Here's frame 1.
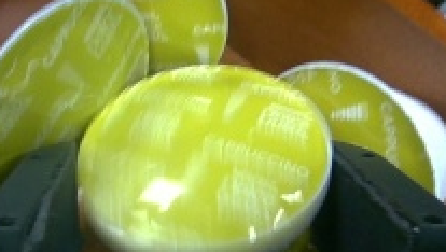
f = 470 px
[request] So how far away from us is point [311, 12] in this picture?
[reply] Roughly 12.5 centimetres
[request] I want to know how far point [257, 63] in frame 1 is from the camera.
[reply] Roughly 14.9 centimetres
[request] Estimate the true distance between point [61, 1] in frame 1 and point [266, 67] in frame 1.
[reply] Roughly 7.6 centimetres
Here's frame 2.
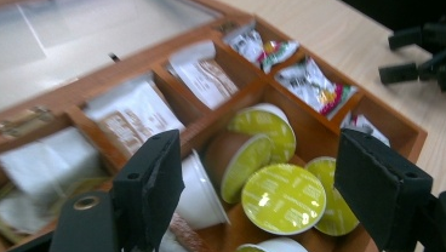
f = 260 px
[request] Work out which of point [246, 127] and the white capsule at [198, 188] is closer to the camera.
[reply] The white capsule at [198, 188]
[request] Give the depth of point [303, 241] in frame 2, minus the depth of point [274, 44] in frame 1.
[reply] 4.9 centimetres
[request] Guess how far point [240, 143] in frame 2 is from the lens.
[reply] Roughly 17.1 centimetres
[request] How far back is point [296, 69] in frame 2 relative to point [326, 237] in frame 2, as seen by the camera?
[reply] Roughly 4.1 centimetres
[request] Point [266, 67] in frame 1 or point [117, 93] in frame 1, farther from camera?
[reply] Point [266, 67] in frame 1
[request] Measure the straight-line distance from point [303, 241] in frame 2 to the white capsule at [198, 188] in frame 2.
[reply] Roughly 9.6 centimetres
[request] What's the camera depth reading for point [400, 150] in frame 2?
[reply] Roughly 21.6 centimetres
